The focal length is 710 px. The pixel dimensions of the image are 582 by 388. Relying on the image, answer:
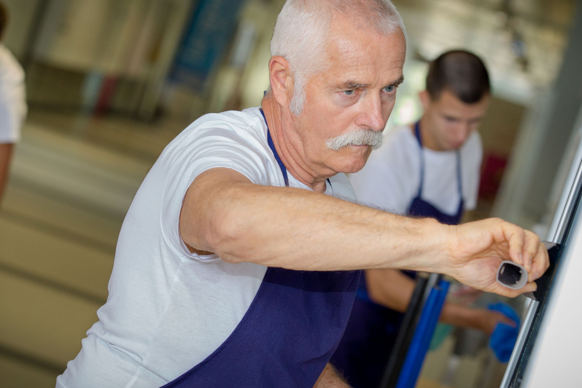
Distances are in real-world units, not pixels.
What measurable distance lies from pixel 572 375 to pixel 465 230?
0.23 meters

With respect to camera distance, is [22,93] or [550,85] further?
[550,85]

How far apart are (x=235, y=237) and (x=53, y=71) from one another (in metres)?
10.2

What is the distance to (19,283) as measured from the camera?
4241mm

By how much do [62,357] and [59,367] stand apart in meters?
0.11

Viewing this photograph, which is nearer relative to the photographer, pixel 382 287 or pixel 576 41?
pixel 382 287

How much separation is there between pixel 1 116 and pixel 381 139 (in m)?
1.73

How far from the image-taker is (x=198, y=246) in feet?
2.94

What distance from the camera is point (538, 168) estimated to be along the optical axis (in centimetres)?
778

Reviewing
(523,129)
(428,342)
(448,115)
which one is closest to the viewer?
(428,342)

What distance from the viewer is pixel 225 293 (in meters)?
1.05

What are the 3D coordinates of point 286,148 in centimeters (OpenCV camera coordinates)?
(-1, -7, 112)

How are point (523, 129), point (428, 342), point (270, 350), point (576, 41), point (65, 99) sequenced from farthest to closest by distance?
point (65, 99) > point (523, 129) > point (576, 41) > point (428, 342) > point (270, 350)

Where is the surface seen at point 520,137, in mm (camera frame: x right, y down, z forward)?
(3018, -736, 9280)

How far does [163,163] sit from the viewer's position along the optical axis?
1.04 m

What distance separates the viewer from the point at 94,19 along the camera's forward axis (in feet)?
33.3

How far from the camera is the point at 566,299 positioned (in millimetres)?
824

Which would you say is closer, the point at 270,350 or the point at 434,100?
the point at 270,350

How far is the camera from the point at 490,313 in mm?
2024

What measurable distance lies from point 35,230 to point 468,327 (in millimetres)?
3955

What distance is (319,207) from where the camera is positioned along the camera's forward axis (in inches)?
30.5

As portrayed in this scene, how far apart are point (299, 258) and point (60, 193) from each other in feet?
20.8

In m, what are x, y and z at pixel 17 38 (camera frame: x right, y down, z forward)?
(-3.25, -1.85, 8.56)
